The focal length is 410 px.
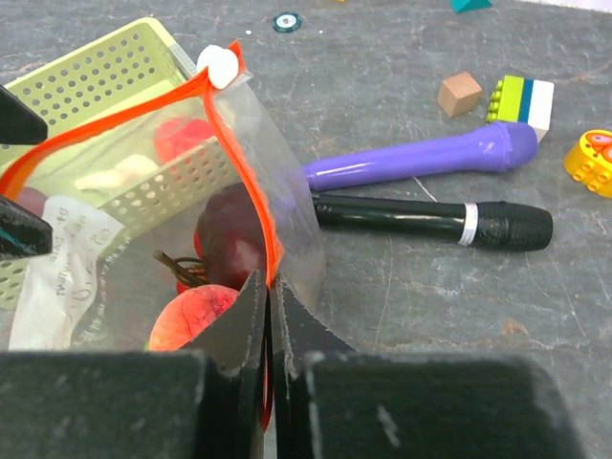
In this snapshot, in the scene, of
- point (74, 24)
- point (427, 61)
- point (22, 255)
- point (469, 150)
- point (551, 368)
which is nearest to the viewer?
point (22, 255)

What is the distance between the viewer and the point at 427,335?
36.0cm

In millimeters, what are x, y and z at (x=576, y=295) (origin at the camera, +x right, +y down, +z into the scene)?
(232, 57, 372)

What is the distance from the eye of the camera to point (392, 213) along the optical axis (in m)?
0.38

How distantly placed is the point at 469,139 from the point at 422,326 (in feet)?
0.61

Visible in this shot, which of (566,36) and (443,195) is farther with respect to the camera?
(566,36)

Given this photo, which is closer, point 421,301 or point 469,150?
point 421,301

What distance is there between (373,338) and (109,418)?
34.8 cm

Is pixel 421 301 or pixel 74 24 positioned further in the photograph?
pixel 74 24

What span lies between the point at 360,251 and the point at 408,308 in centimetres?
6.8

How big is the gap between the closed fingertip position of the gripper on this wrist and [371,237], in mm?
267

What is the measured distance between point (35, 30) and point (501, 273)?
699 mm

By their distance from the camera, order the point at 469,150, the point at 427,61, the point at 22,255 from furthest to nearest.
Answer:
the point at 427,61 > the point at 469,150 > the point at 22,255

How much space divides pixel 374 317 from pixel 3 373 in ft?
1.16

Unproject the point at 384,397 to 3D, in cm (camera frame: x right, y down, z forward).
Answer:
(0.6, 1.3, 3.2)

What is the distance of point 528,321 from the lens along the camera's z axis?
363 millimetres

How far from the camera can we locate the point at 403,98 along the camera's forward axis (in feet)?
1.59

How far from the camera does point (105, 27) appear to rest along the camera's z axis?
57.7cm

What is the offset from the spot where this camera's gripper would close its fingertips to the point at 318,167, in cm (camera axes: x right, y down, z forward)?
(2.6, -7.8, 26.2)

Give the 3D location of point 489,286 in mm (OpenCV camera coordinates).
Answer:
(161, 50, 378)

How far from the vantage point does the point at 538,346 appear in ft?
1.16

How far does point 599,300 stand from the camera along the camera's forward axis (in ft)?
1.21

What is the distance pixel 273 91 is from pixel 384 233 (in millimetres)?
227

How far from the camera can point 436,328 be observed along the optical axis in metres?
0.36

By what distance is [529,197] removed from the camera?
0.42 m

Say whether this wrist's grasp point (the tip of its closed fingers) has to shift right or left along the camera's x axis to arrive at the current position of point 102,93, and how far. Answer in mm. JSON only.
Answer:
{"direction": "left", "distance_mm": 227}

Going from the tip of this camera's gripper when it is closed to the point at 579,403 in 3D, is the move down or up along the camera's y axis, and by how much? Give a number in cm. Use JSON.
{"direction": "down", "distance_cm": 11.7}
